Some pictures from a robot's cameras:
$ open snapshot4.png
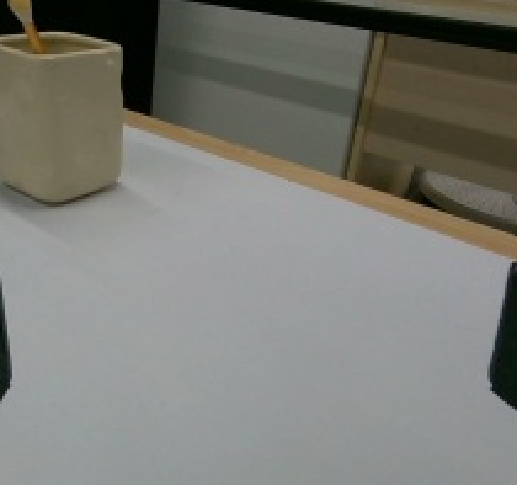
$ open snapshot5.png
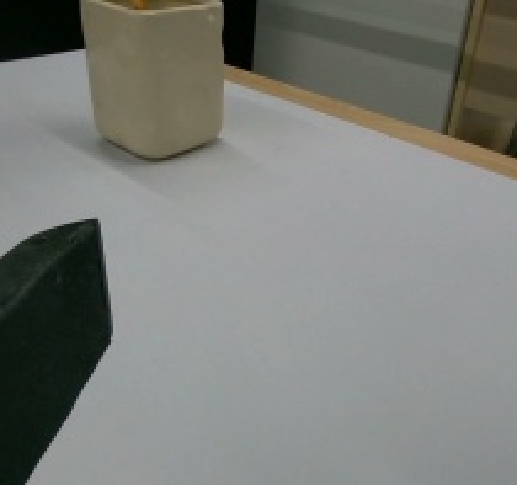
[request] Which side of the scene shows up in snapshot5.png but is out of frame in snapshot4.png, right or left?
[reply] Left
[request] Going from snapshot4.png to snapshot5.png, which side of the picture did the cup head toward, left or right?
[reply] Right
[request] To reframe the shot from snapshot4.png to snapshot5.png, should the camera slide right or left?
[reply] Left
